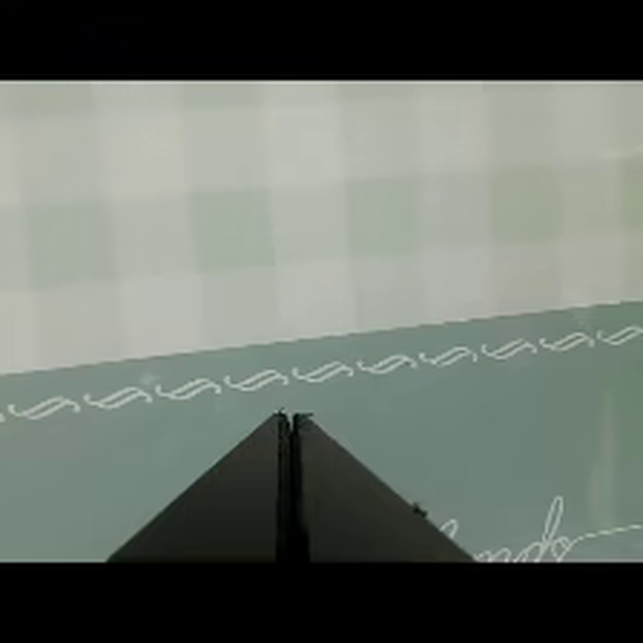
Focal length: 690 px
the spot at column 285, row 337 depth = 35.6 cm.
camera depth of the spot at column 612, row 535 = 40.2 cm.
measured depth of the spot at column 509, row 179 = 37.1 cm.
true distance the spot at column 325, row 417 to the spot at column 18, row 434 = 15.4 cm.
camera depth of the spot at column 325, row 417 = 36.4 cm.
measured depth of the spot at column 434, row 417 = 37.6 cm.
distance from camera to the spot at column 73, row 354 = 33.8 cm.
